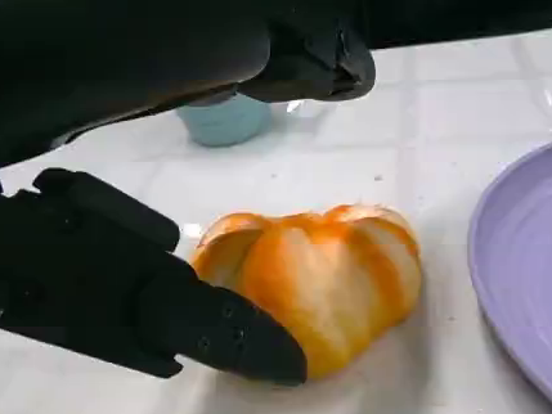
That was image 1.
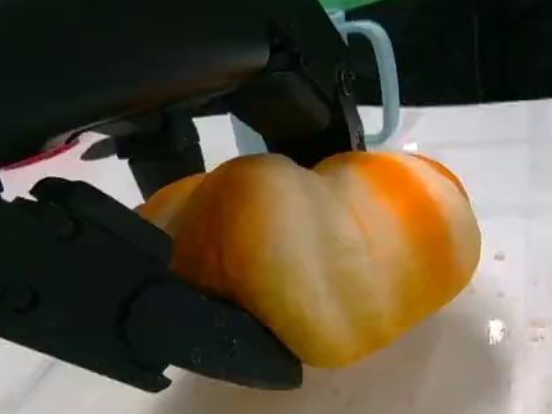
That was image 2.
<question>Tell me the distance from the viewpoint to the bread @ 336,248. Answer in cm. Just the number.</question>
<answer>11.9</answer>
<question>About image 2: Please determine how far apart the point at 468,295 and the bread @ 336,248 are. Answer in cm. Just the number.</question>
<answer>10.2</answer>
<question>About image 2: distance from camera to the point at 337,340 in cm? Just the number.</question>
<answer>11.9</answer>
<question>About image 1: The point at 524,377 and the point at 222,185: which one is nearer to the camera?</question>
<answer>point at 524,377</answer>
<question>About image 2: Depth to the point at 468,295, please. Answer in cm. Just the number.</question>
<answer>19.7</answer>
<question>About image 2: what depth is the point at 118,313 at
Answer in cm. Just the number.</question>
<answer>8.5</answer>
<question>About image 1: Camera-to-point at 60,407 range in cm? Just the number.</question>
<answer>21.9</answer>
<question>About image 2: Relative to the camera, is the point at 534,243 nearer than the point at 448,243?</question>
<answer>no</answer>
